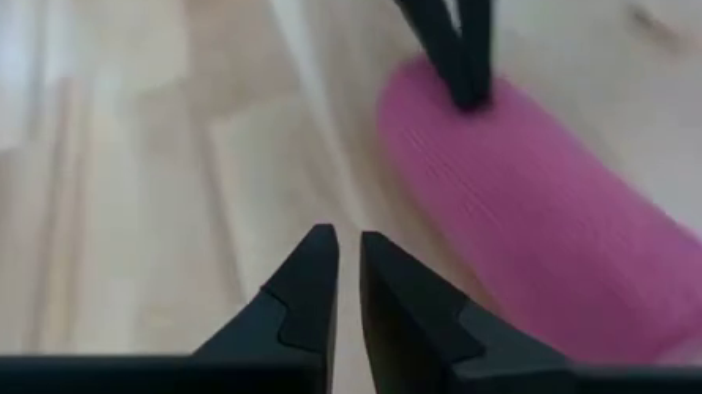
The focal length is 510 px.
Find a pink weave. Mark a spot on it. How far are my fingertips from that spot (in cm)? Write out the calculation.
Where the fingertips would meet: pixel (352, 249), depth ≈ 10.9 cm
Pink weave: pixel (603, 278), depth ≈ 11.2 cm
Forward = object depth - fingertip depth = 11.2 - 10.9 = 0.3 cm
Right of the fingertips ≈ 5.6 cm
Down from the fingertips ≈ 0.7 cm
Total distance = sqrt(forward^2 + right^2 + down^2) = sqrt(0.3^2 + 5.6^2 + 0.7^2) = 5.7 cm
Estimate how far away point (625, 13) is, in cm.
19.3
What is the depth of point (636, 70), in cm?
17.9
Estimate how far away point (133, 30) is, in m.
0.28
